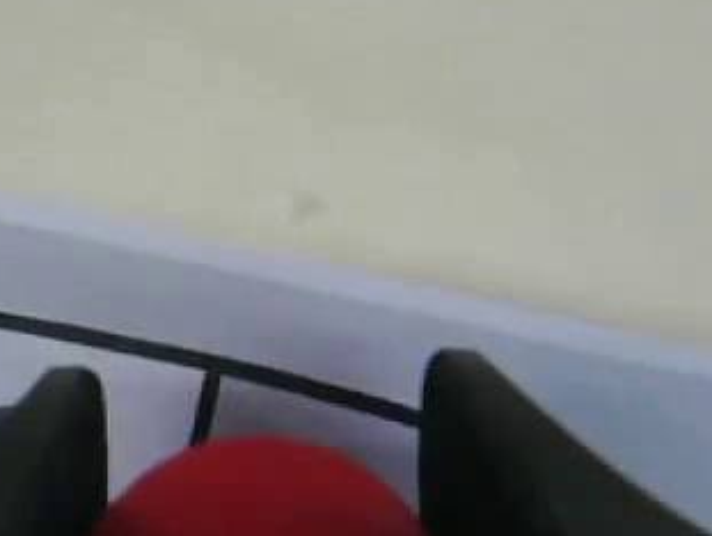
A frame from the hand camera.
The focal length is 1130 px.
1. What depth does the camera see the spot at (328, 65) at (inches)?
About 6.2 inches
2. please estimate depth for the spot at (344, 271)
(in inches)
About 6.1 inches
3. Which is the closer of the two, the spot at (310, 418) or the spot at (177, 500)?
The spot at (177, 500)
